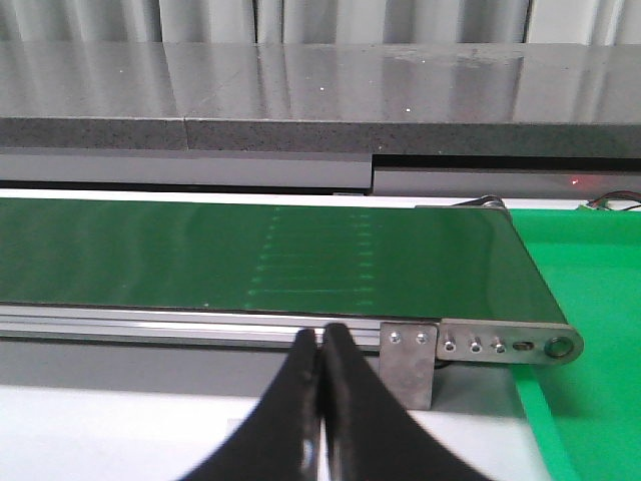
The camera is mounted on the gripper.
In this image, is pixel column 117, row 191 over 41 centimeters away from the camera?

Yes

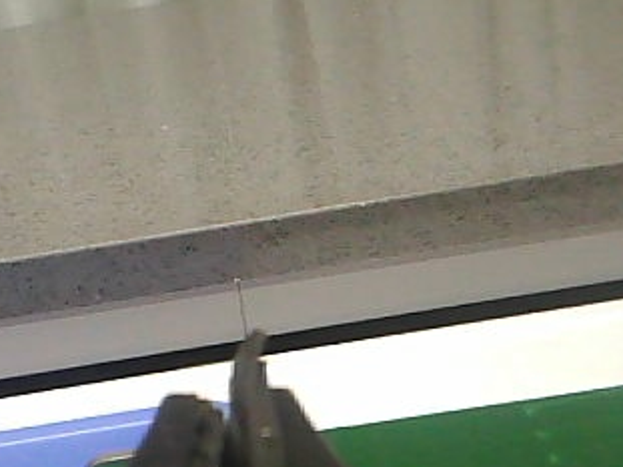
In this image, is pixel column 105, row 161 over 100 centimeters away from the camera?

No

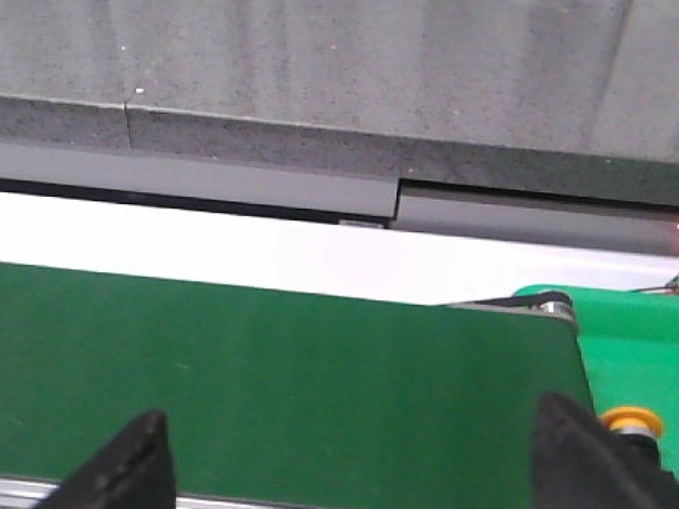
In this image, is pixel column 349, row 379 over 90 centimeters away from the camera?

No

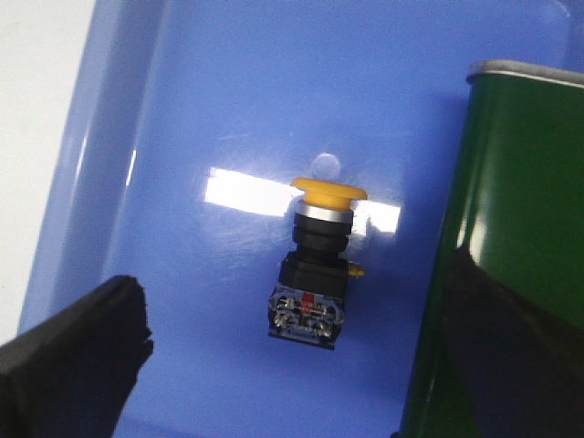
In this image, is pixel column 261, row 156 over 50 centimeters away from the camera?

No

